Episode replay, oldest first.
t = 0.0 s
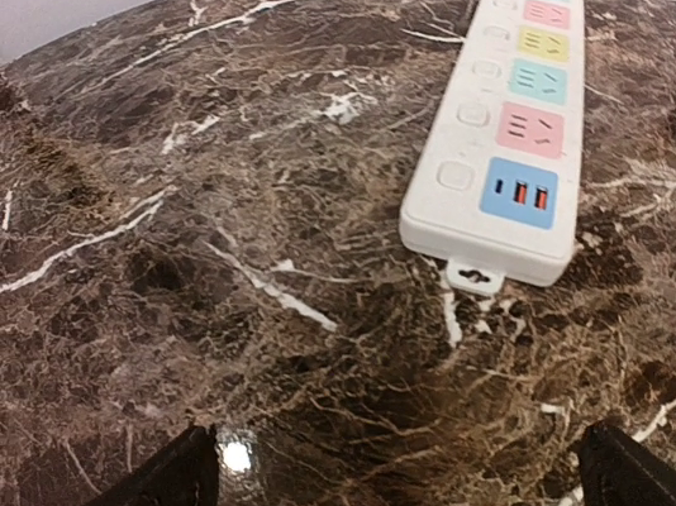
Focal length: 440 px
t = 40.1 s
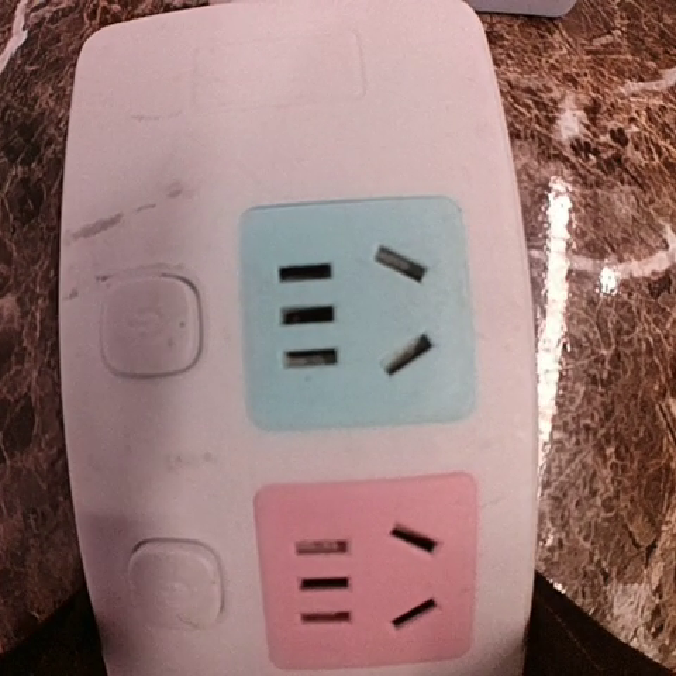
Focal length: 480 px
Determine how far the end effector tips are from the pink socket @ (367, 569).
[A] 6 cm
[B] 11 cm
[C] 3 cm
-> C
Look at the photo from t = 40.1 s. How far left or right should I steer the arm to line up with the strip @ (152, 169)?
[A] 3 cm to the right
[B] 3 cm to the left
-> B
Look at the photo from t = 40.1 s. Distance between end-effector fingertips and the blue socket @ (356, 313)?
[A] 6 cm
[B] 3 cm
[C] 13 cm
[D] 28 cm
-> A
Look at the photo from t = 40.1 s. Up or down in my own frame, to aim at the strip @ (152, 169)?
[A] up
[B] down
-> A
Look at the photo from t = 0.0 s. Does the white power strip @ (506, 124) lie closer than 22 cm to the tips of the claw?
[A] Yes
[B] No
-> A
